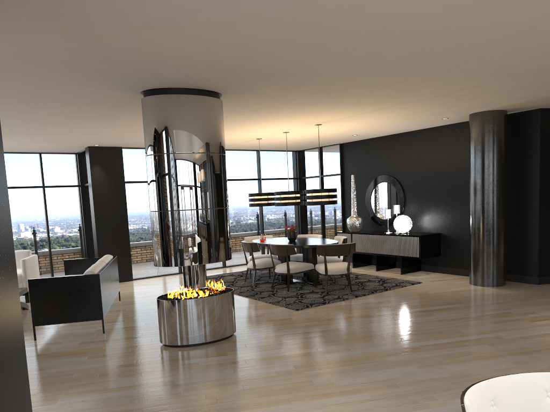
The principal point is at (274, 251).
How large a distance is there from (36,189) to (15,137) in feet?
8.16

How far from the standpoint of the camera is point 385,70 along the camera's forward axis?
4564 millimetres

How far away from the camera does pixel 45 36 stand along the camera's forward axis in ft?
10.6

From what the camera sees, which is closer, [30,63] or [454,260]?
[30,63]

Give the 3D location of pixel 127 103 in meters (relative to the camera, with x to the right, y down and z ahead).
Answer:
(-1.72, -1.71, 5.50)

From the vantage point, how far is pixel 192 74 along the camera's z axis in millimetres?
4366

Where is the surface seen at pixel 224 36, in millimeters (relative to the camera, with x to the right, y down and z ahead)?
(-363, -1541, 3393)

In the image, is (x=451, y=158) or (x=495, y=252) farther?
(x=451, y=158)

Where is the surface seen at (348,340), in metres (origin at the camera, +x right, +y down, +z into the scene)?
(0.79, 0.96, 5.13)

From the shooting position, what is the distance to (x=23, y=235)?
9.80 meters

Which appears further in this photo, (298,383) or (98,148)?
(98,148)

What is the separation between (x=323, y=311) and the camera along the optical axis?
6435 millimetres

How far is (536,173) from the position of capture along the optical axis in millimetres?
7367

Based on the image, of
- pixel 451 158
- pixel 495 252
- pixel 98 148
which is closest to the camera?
pixel 495 252

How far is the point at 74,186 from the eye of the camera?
10.2 metres

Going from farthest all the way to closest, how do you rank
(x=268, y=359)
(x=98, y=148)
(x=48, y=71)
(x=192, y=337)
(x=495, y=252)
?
(x=98, y=148) → (x=495, y=252) → (x=192, y=337) → (x=268, y=359) → (x=48, y=71)

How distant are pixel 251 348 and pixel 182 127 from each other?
241cm

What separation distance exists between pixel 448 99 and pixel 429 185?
9.78 feet

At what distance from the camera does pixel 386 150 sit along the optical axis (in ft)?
32.1

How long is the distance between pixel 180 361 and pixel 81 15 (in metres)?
3.13

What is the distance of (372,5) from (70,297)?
4.66 m

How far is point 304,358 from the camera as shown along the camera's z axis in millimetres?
4633

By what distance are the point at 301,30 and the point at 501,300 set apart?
195 inches
